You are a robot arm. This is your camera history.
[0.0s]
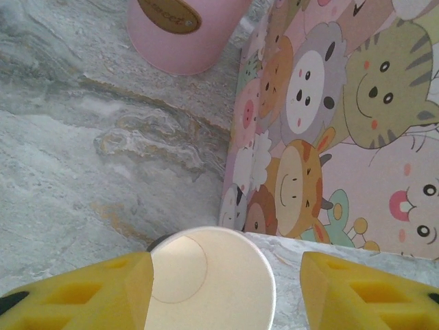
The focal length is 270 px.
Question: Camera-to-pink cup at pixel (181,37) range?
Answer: 8.7 inches.

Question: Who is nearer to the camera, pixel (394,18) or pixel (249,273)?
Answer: Pixel (394,18).

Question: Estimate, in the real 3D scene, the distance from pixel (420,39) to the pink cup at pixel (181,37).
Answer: 6.8 inches.

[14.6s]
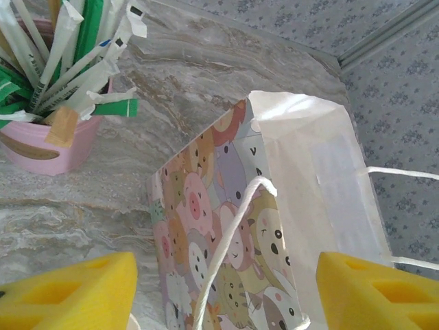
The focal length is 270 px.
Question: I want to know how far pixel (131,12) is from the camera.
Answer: 8.8 inches.

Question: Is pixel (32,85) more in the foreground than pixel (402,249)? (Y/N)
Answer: Y.

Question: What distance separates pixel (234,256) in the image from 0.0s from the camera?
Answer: 7.8 inches.

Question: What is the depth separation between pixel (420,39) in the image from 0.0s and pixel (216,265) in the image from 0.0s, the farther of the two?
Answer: 5.8 inches.

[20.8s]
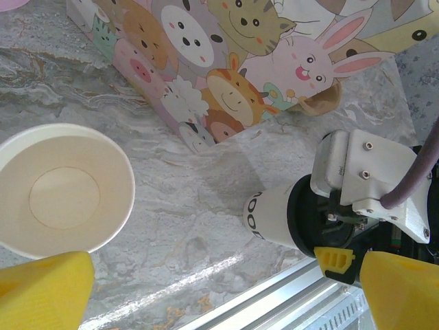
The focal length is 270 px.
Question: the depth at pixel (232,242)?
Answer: 13.7 inches.

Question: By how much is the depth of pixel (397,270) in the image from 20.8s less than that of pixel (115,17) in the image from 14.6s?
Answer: 5.8 inches.

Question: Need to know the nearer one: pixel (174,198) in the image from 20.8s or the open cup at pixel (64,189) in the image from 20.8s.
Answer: The open cup at pixel (64,189) in the image from 20.8s.

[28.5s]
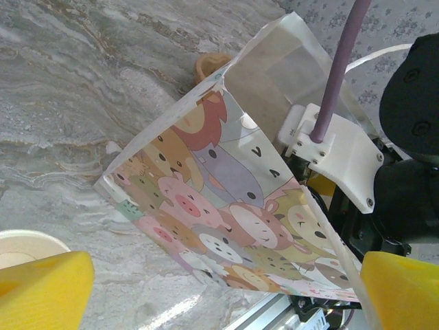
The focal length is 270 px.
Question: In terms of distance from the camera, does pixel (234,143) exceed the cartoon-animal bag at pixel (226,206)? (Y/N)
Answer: N.

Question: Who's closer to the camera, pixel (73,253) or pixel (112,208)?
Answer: Pixel (73,253).

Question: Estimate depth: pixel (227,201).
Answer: 7.9 inches.

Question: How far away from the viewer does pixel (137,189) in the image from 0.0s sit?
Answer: 9.9 inches.

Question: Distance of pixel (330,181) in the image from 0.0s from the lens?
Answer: 5.0 inches.

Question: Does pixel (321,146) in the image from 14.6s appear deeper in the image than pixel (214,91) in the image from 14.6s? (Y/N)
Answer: N.

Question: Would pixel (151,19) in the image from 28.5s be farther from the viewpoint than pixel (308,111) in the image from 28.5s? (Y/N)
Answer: Y.

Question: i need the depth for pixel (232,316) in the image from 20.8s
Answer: 13.1 inches.

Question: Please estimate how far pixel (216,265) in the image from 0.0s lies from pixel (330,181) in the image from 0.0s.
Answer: 6.0 inches.

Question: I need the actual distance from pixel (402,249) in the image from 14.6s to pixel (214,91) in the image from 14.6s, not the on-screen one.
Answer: 26.6 inches.

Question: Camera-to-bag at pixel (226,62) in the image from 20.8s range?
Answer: 7.7 inches.

